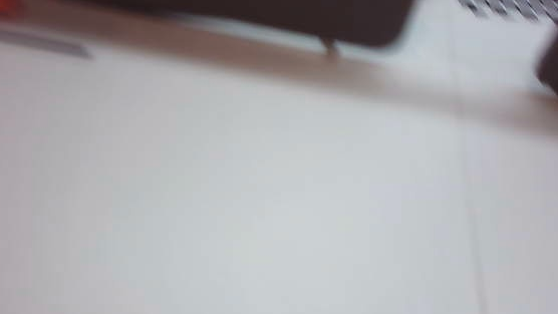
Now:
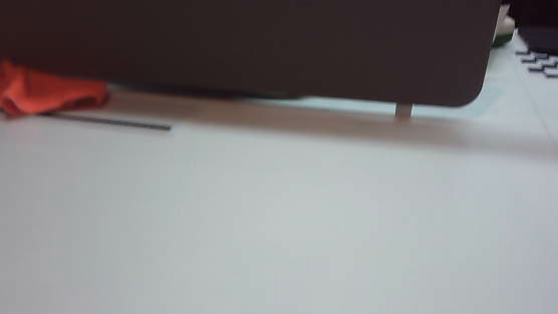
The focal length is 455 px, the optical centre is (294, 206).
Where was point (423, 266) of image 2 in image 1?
[326, 230]
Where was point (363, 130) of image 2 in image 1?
[291, 70]
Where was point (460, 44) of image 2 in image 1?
out of view
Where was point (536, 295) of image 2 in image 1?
[410, 259]
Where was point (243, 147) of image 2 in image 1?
[170, 85]
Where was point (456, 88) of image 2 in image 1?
[381, 33]
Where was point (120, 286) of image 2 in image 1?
[58, 249]
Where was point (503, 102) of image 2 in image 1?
[426, 40]
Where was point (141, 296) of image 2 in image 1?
[78, 260]
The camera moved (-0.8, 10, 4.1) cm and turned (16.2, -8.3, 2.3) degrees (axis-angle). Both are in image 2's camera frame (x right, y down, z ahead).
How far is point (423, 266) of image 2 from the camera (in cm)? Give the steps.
Match in image 1: (326, 230)
Lens distortion: small
Corrected for the turn = (326, 230) rotated by (-16.2, 8.3, -2.3) degrees = (401, 364)
Shift in y = 364 − 266 = 98 px
Pixels from centre = 364 − 206 = 158 px
Depth = (focal length × move down − pixels from centre × move ahead) / shift = (455 × 10 − 158 × 4.1) / 98 = (4550 − 647.8) / 98 = 3902.2 / 98 = 39.8 cm
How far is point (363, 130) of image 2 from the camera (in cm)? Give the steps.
Match in image 1: (291, 70)
Lens distortion: small
Corrected for the turn = (291, 70) rotated by (-16.2, 8.3, -2.3) degrees = (354, 201)
Shift in y = 201 − 130 = 71 px
Pixels from centre = 201 − 206 = -5 px
Depth = (focal length × move down − pixels from centre × move ahead) / shift = (455 × 10 − (-5) × 4.1) / 71 = (4550 − (-20.5)) / 71 = 4570.5 / 71 = 64.4 cm
